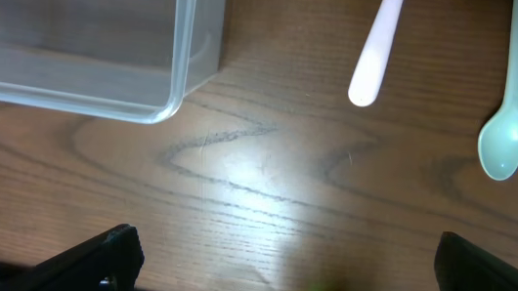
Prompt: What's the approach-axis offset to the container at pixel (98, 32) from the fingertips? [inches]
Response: 7.6

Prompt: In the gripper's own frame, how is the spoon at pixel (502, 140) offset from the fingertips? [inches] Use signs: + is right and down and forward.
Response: (6.4, 1.1, 5.6)

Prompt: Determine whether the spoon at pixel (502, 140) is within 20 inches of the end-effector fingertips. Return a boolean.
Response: true

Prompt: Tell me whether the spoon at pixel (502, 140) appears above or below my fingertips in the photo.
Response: above

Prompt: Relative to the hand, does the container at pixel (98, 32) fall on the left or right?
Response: left

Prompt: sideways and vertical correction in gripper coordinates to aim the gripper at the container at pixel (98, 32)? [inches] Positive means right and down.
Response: (-5.9, -1.7)

